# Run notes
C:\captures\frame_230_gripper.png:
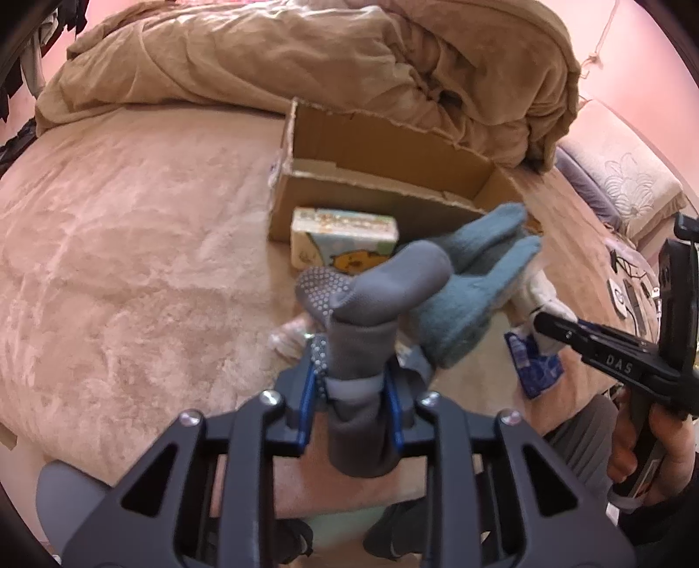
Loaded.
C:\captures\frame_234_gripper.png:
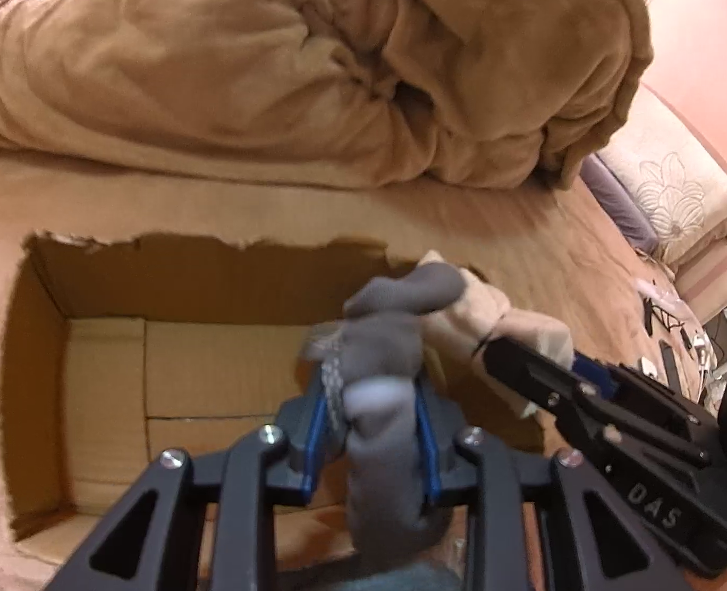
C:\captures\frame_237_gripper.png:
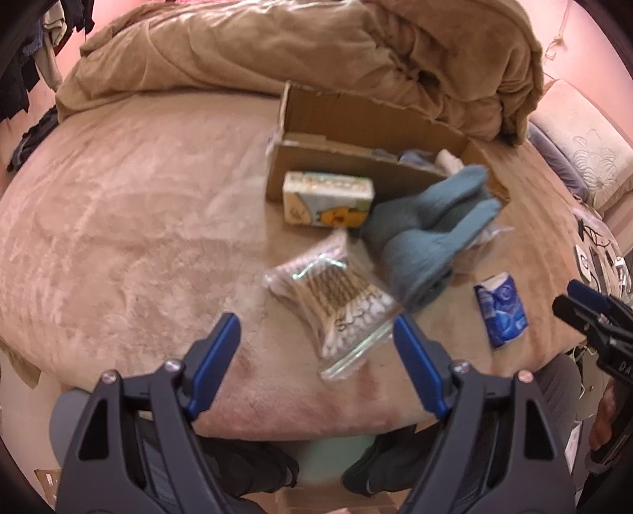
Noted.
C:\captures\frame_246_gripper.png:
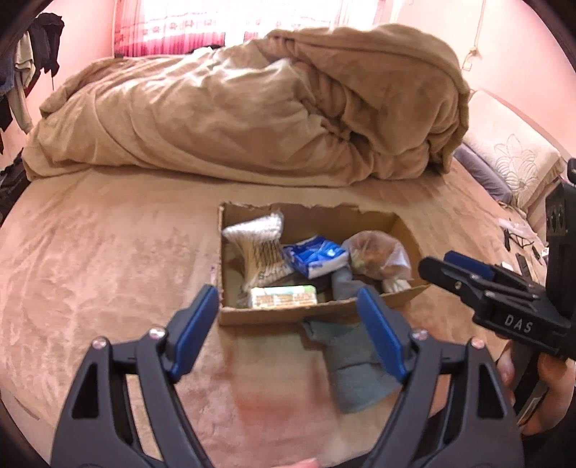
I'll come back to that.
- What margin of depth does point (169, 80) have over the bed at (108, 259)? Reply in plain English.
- The additional distance from the camera to point (169, 80), beyond the bed at (108, 259), is 108 millimeters.
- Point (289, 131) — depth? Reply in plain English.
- From where the picture was taken, point (289, 131) is about 346 millimeters away.
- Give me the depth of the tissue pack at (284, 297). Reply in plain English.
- By my estimate, the tissue pack at (284, 297) is 199 millimeters from the camera.
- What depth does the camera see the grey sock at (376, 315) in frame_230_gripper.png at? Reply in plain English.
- The grey sock at (376, 315) in frame_230_gripper.png sits 95 millimeters from the camera.
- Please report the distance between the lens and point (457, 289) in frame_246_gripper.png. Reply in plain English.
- The z-distance from the camera to point (457, 289) in frame_246_gripper.png is 117 millimeters.
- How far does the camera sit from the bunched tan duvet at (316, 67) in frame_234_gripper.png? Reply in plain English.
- Along the camera's viewing axis, the bunched tan duvet at (316, 67) in frame_234_gripper.png is 218 millimeters out.
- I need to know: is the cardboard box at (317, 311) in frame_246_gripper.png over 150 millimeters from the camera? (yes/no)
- yes
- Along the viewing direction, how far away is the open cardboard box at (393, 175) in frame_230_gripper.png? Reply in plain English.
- Measured from the camera, the open cardboard box at (393, 175) in frame_230_gripper.png is 280 millimeters away.
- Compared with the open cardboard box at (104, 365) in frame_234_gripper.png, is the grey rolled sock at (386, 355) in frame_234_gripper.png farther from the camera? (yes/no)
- no
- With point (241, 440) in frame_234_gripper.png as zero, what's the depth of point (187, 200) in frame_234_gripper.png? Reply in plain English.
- The depth of point (187, 200) in frame_234_gripper.png exceeds that of point (241, 440) in frame_234_gripper.png by 152 millimeters.
